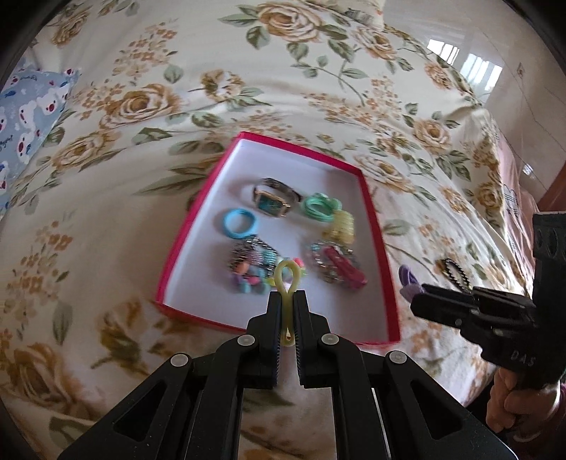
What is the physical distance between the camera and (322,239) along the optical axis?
0.848 ft

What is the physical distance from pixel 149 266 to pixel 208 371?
15.5cm

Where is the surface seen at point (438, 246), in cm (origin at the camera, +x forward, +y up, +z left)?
(32.3, -0.7, -26.8)

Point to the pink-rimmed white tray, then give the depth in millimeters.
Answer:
(375,226), 274 millimeters

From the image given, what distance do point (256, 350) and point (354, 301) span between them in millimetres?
166

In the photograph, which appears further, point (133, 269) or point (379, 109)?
point (379, 109)

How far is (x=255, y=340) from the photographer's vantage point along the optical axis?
0.265ft

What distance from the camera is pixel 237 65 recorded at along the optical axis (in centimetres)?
36.3

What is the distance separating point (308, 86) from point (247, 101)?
6.26 inches

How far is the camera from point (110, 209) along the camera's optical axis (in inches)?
8.05

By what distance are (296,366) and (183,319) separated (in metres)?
0.10

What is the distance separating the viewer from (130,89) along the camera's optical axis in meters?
0.29

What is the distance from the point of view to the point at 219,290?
18.7 cm

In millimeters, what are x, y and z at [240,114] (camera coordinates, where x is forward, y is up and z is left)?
(409, 279, 102)

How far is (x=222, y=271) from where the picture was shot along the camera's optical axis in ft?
0.65

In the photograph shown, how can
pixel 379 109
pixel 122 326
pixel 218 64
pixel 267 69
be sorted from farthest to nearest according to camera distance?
1. pixel 379 109
2. pixel 267 69
3. pixel 218 64
4. pixel 122 326

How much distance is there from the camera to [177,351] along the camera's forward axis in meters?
0.15

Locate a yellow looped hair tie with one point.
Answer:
(287, 280)

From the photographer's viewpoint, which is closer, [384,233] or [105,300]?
[105,300]
